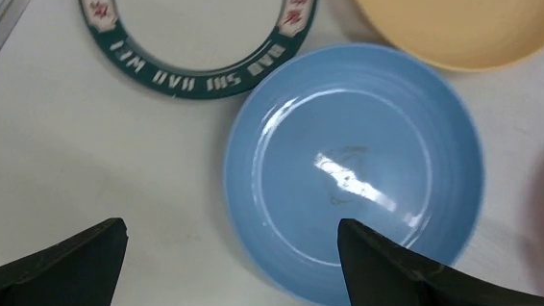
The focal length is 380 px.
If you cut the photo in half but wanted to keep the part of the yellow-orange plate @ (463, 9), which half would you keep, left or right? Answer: right
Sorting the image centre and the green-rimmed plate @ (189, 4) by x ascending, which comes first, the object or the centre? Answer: the object
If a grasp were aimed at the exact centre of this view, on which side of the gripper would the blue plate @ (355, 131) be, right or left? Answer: right
